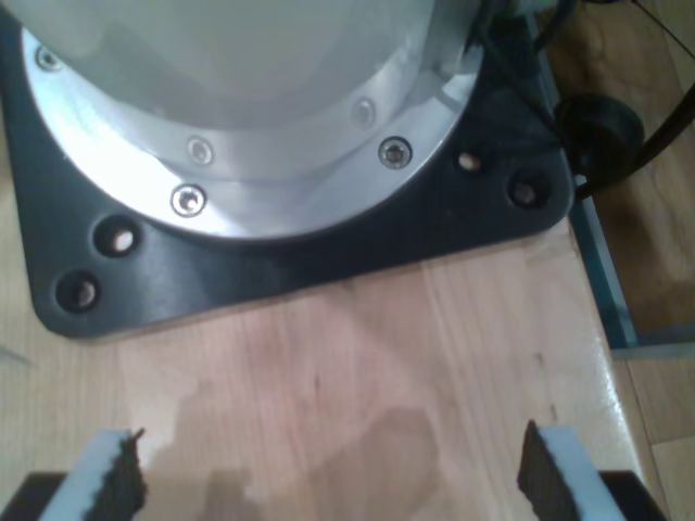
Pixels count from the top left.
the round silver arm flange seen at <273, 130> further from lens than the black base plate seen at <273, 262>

no

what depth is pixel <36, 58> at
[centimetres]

approx. 17.5 cm

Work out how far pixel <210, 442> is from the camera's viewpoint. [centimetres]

approx. 17.6 cm

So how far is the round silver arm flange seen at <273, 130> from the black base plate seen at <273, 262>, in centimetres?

approx. 4.1 cm

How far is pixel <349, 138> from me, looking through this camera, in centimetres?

approx. 16.7 cm

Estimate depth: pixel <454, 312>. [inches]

approx. 7.1 in

